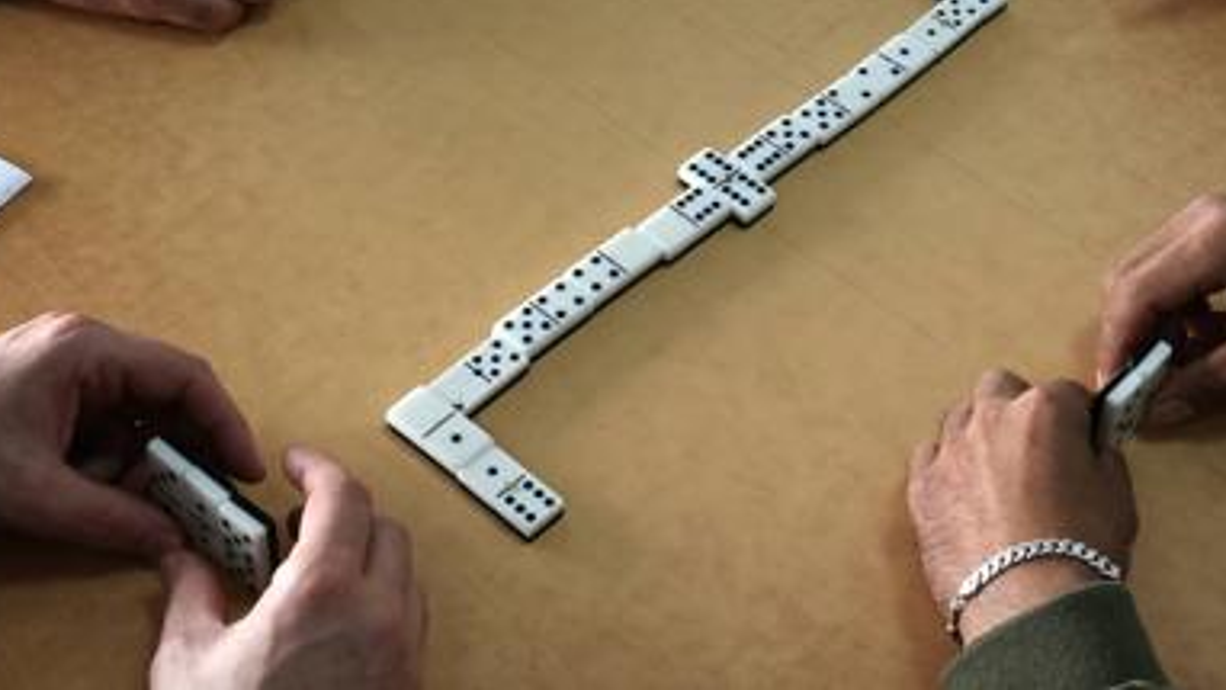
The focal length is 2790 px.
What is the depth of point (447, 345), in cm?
117.5
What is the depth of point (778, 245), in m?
1.23
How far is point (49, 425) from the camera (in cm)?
109.4
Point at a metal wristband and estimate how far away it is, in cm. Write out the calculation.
Location: (1018, 560)
Edges: (948, 601), (1092, 547)
Size in pixels = √((1092 - 948)² + (601 - 547)²) = 154 px
Real size ≈ 6.0 cm
Depth = focal length · real size / size in pixels = 2790 · 6.0 / 154 = 108.7 cm
